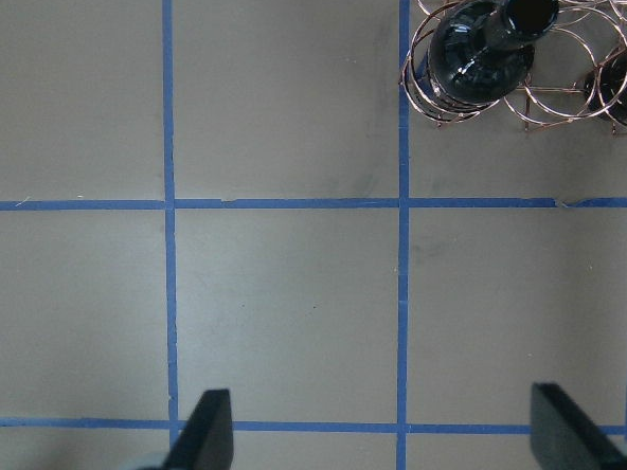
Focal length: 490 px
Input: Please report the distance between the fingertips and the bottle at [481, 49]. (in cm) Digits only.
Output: 23.5
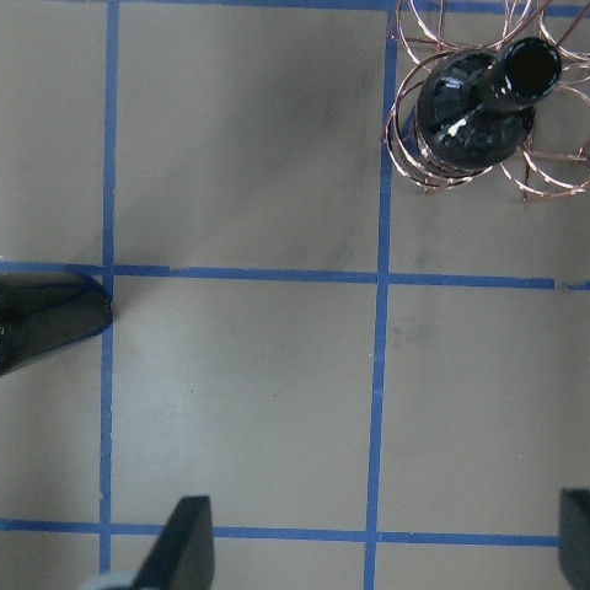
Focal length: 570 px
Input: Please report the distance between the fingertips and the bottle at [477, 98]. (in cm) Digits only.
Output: 22.9
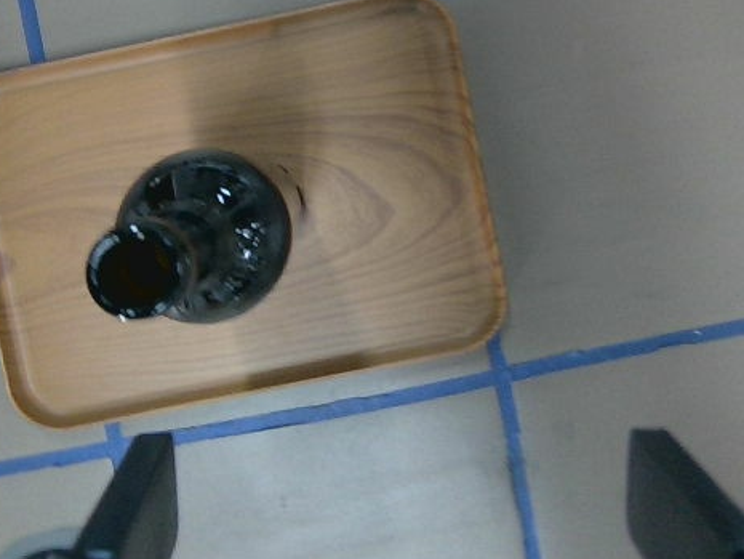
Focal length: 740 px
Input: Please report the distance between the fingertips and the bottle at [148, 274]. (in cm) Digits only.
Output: 10.8
